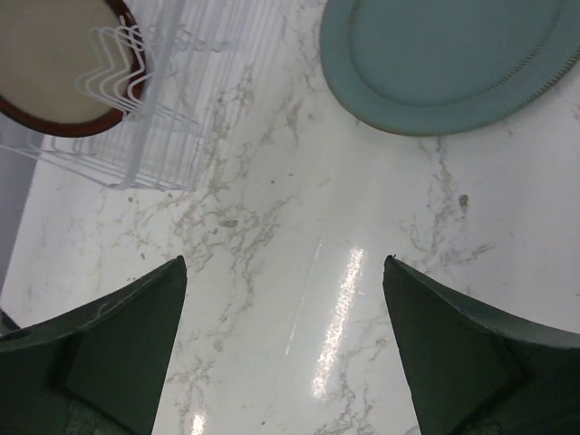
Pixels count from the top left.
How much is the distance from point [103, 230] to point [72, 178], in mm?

131 millimeters.

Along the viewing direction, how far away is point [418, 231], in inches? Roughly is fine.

12 inches.

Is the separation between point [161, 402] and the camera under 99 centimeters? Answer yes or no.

Yes.

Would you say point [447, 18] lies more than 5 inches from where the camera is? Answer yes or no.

Yes.

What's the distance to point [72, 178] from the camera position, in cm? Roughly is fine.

57 centimeters.

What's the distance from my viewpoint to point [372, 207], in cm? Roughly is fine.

32 centimeters.

